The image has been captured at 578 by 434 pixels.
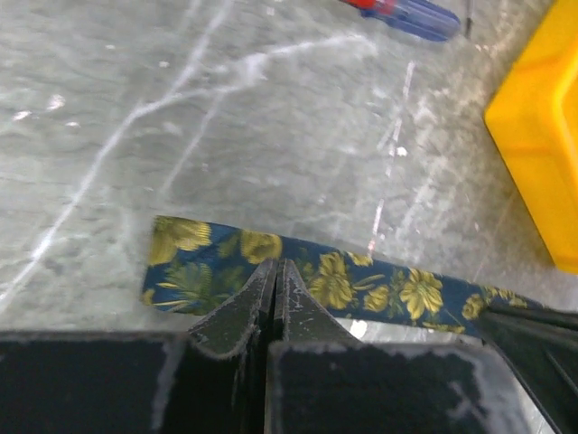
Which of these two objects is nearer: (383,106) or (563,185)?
(383,106)

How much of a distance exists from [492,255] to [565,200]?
7.3cm

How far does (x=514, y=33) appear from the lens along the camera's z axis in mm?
332

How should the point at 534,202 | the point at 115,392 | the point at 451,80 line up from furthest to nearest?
the point at 534,202 > the point at 451,80 > the point at 115,392

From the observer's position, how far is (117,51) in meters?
0.17

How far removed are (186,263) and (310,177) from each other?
9.1cm

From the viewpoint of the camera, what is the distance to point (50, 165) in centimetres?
16.0

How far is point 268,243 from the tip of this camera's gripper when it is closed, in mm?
52

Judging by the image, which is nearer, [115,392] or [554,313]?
[115,392]

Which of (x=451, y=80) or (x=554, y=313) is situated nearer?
(x=554, y=313)

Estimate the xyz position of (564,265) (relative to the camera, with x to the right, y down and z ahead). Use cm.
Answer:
(28.2, 5.0, 39.1)

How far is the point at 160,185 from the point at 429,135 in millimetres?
197

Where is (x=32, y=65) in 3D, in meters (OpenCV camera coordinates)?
(-0.101, -0.060, 0.154)

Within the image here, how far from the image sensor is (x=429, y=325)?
0.909 ft

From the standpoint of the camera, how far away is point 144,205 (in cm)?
18.2

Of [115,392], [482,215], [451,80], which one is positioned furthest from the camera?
[482,215]

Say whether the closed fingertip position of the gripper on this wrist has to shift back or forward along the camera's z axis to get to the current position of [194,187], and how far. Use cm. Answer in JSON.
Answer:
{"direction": "forward", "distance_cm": 4.4}

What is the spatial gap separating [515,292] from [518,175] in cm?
11.5

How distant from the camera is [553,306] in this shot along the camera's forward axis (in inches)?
16.43

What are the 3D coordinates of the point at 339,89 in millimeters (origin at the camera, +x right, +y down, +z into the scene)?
(31, -77, 236)

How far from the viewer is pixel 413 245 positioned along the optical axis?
28.4cm

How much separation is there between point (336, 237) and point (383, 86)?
0.10m

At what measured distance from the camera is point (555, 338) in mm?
190

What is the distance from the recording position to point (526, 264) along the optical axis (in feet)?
1.24

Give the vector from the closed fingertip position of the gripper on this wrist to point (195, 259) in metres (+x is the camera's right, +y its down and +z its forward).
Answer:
(-0.039, 0.001, 0.030)

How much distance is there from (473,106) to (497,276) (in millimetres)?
154

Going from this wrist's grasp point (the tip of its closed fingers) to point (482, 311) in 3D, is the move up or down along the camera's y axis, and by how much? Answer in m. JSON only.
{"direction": "down", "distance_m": 0.037}
